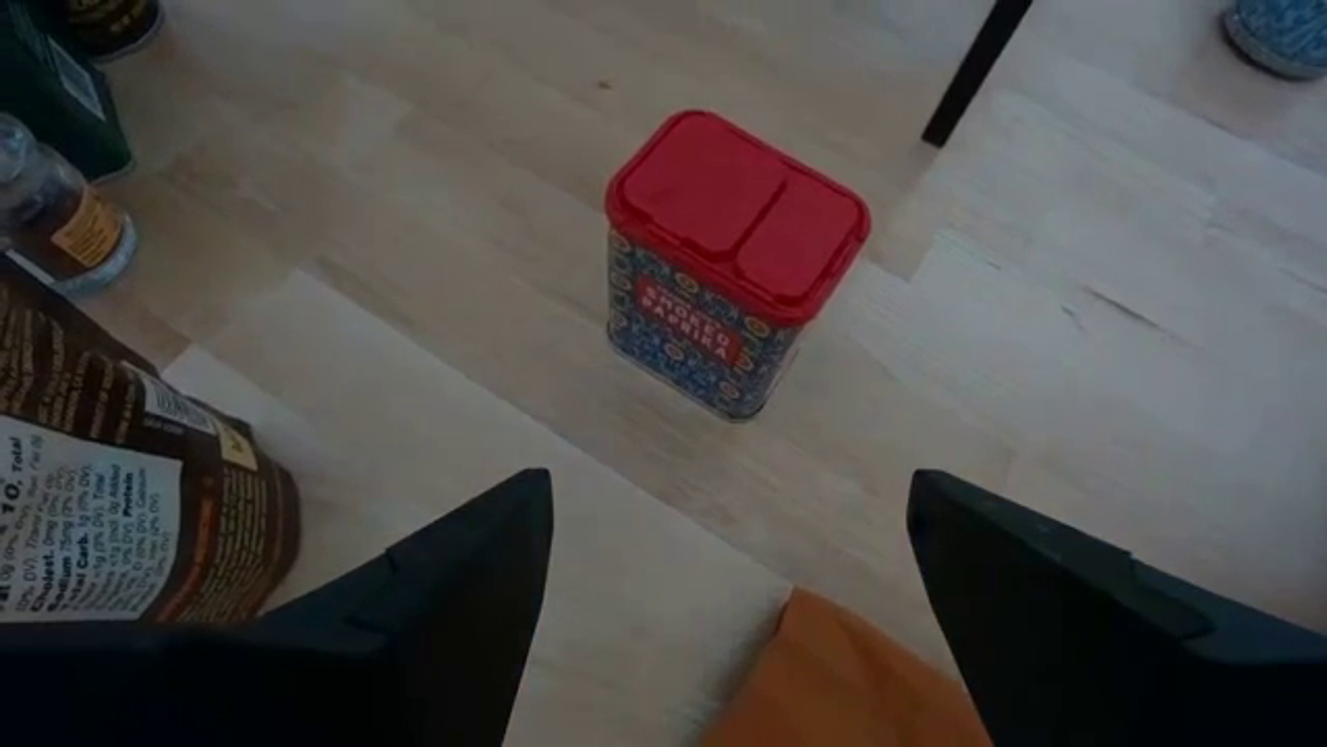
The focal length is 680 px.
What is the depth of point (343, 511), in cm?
22.2
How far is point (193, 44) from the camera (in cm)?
29.3
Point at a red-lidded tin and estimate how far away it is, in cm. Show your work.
Pixel: (739, 231)
Endpoints: (607, 192), (812, 319)
Apparent size = √((812 − 607)² + (319 − 192)²) = 241 px
Physical size ≈ 6.5 cm
Distance from the camera = focal length × physical size / apparent size = 680 × 6.5 / 241 = 18.3 cm
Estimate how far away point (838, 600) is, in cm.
22.4
